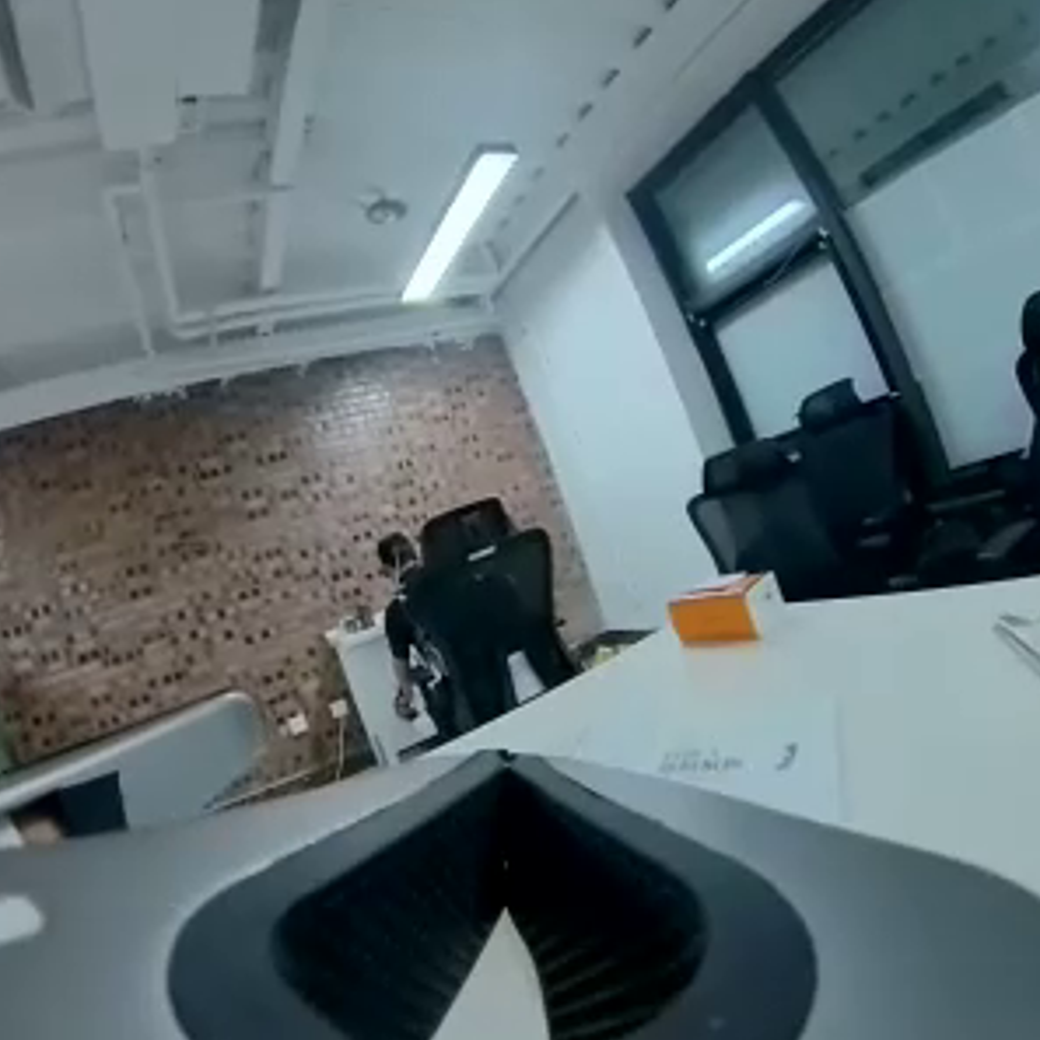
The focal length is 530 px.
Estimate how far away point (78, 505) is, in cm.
239.1
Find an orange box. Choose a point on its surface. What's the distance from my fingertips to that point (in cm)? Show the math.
Where the fingertips would meet: at (479, 739), depth: about 10.7 cm
Orange box: at (733, 611), depth: about 71.2 cm
Forward = object depth - fingertip depth = 71.2 - 10.7 = 60.5 cm
Right of the fingertips: about 32.3 cm
Down from the fingertips: about 11.9 cm
Distance = sqrt(forward^2 + right^2 + down^2) = sqrt(60.5^2 + 32.3^2 + 11.9^2) = 69.6 cm
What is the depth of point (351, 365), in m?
3.274
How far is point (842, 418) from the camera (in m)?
2.027
